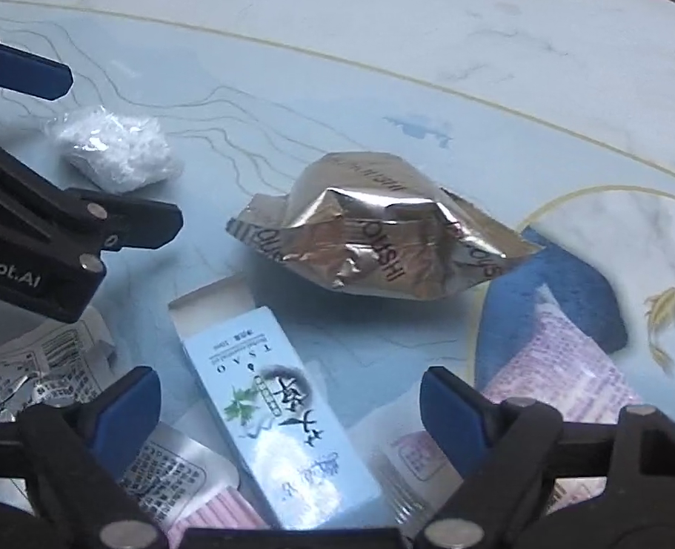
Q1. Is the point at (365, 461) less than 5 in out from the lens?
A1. No

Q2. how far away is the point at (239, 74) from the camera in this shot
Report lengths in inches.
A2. 11.3 in

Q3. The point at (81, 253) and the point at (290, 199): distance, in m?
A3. 0.076 m

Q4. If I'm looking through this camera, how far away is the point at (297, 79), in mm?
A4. 290 mm

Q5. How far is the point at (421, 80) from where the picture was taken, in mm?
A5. 302 mm

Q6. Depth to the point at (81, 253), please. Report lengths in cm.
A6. 13.3 cm

